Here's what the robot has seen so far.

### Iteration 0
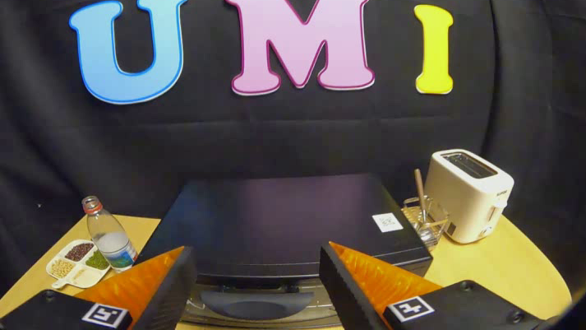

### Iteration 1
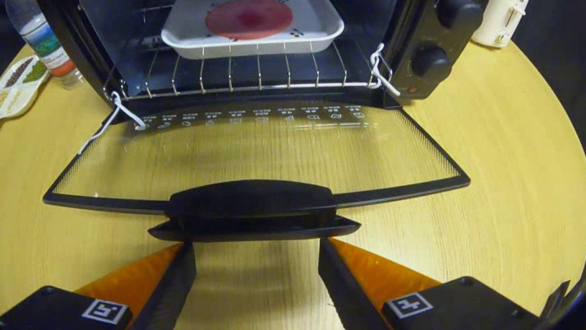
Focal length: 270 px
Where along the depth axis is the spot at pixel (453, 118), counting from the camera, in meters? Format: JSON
{"answer_m": 0.282}
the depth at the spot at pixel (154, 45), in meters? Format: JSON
{"answer_m": 0.232}
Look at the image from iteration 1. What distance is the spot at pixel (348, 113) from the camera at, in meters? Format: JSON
{"answer_m": 0.262}
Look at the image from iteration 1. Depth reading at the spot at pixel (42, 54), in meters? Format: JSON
{"answer_m": 0.180}
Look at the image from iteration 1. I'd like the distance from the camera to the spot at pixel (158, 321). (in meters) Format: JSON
{"answer_m": 0.078}
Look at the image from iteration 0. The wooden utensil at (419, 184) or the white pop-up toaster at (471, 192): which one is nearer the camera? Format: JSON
{"answer": "white pop-up toaster"}
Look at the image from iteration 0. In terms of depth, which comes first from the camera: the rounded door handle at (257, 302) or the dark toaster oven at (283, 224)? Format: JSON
{"answer": "rounded door handle"}
